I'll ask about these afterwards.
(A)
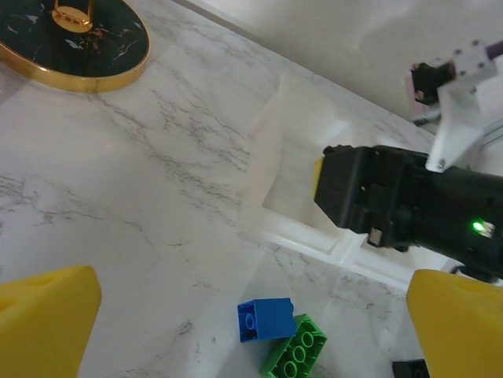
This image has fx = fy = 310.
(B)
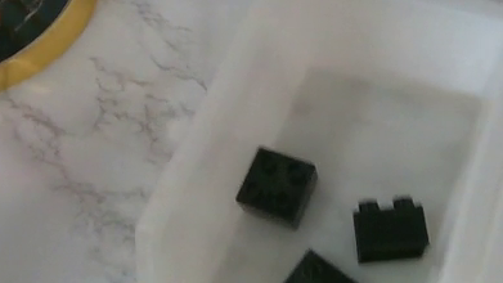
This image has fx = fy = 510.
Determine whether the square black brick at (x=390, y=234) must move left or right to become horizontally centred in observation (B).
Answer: Left
